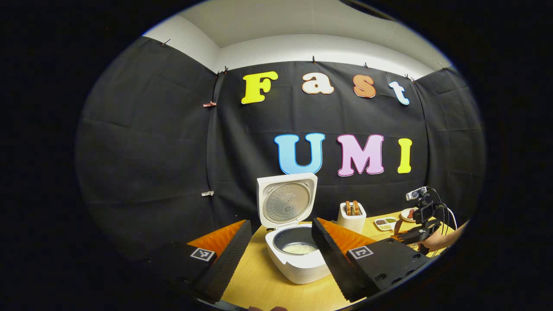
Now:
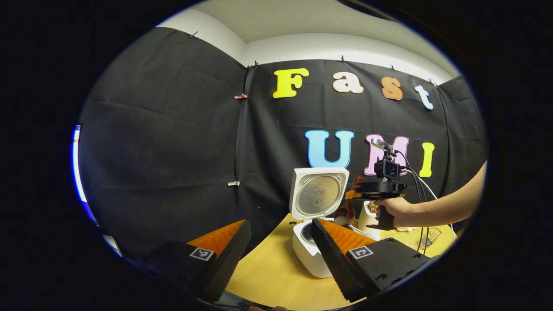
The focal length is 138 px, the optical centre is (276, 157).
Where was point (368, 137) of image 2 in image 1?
[339, 138]
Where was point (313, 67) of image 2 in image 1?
[282, 70]
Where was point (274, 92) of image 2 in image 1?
[242, 98]
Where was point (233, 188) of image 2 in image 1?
[208, 198]
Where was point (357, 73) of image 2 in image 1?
[328, 73]
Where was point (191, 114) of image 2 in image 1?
[160, 126]
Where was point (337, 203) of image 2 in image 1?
[309, 208]
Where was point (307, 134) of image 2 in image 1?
[277, 139]
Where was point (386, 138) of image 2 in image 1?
[359, 137]
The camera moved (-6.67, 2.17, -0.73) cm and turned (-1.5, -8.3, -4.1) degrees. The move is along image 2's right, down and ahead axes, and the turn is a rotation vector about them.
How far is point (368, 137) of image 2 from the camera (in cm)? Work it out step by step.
Same point in image 1: (339, 138)
Lens distortion: too large to triangulate
Depth by eye ≈ 77.4 cm
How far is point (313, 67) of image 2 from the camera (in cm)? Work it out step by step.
Same point in image 1: (282, 70)
Lens distortion: too large to triangulate
Depth by eye ≈ 88.3 cm
